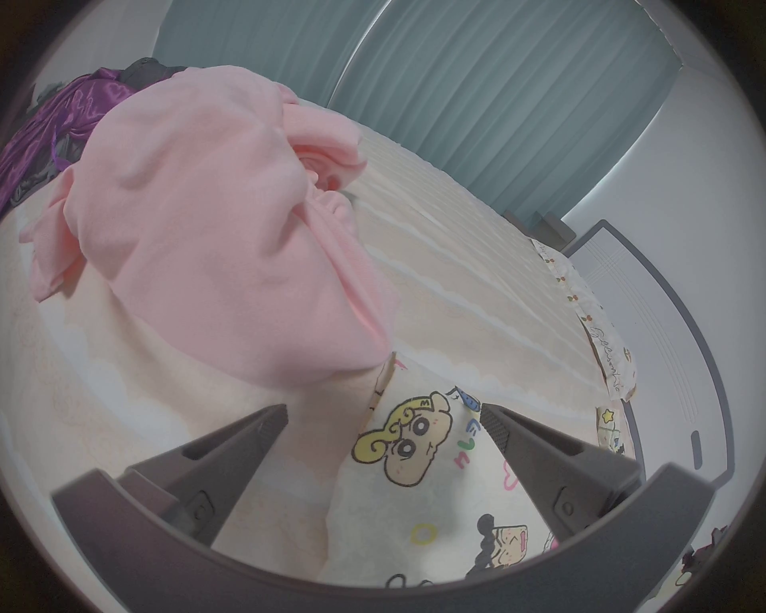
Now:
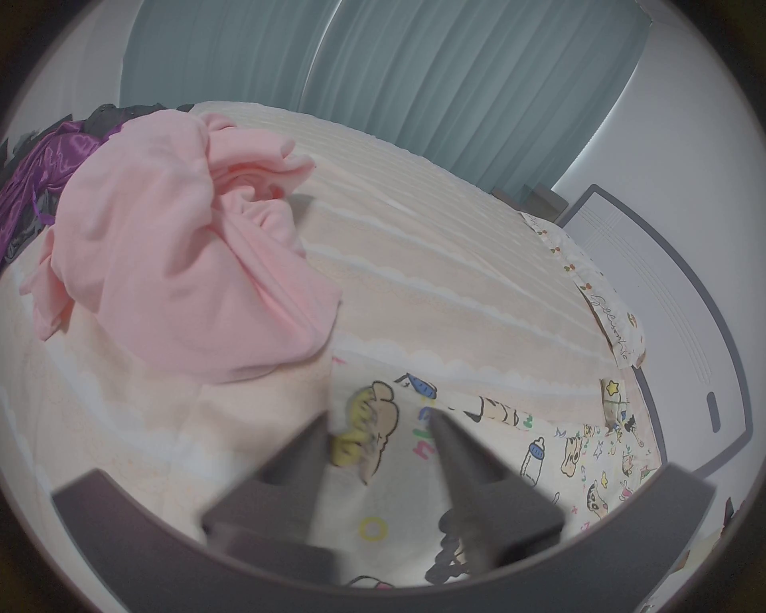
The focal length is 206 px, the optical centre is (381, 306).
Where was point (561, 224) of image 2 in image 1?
[568, 254]
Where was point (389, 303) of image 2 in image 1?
[433, 314]
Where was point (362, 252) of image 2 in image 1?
[405, 260]
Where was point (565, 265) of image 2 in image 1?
[569, 295]
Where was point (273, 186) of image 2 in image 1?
[332, 176]
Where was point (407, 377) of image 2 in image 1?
[456, 390]
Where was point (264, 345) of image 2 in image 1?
[347, 348]
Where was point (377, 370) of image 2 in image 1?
[431, 381]
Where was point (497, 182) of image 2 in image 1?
[510, 206]
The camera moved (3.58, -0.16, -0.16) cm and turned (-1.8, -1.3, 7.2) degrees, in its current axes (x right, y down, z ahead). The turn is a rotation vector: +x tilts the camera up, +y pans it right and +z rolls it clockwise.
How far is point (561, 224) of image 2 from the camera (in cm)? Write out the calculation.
In image 1: (568, 254)
Lens distortion: too large to triangulate
Depth by eye ≈ 95.7 cm
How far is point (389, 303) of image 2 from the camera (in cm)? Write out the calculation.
In image 1: (433, 314)
Lens distortion: small
Corrected for the turn = (433, 314) rotated by (1.8, 1.3, -7.2) degrees = (438, 301)
Parallax in x = 438 - 389 = 49 px
Pixels from centre = 438 - 381 = 57 px
Depth = (focal length × move right - pixels from centre × move ahead) / parallax = (206 × 3.58 - 57 × (-0.16)) / 49 = (737.48 - (-9.12)) / 49 = 746.6 / 49 = 15.2 cm
